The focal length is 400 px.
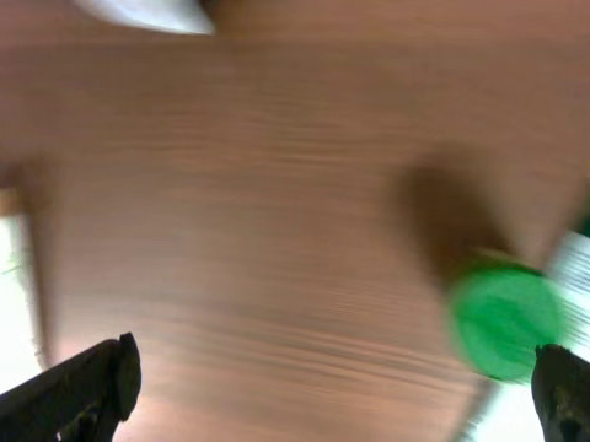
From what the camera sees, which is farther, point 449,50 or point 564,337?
point 449,50

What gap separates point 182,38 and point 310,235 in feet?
0.660

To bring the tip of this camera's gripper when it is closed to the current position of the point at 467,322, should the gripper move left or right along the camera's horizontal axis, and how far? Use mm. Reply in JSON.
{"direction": "right", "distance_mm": 103}

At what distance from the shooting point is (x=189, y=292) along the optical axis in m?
0.368

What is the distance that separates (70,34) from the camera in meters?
0.380

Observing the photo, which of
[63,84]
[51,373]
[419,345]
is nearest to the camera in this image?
[51,373]

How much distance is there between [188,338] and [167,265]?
0.069m

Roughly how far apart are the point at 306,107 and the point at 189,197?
12.9cm

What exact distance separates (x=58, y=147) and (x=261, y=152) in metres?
0.206

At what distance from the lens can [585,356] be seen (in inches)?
10.83

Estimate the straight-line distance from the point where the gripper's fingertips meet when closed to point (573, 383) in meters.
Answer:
0.052

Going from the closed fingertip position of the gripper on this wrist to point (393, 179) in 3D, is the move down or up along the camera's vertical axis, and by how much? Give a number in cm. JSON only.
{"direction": "up", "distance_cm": 6.7}

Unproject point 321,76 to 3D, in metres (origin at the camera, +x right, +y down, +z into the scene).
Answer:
(0.022, -0.115, 0.316)

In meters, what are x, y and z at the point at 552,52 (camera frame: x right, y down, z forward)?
(0.183, -0.120, 0.267)

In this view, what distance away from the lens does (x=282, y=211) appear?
1.102 feet

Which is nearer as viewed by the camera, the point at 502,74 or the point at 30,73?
the point at 502,74

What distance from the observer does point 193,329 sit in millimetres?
370

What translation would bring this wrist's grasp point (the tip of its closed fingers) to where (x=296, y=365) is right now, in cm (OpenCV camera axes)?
(-0.5, 9.0, 25.0)

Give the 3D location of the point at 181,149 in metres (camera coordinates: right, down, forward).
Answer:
(-0.098, -0.063, 0.358)

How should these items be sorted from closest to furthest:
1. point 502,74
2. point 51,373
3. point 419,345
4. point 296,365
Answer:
point 51,373, point 502,74, point 419,345, point 296,365

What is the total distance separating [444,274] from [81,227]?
1.097ft

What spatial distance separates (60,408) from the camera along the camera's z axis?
7.6cm

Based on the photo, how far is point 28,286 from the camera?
41.8 centimetres

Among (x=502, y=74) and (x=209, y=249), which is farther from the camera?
(x=209, y=249)

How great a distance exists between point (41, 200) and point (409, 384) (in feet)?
1.259

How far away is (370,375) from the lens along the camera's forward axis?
12.83 inches

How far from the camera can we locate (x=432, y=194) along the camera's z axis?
299 mm
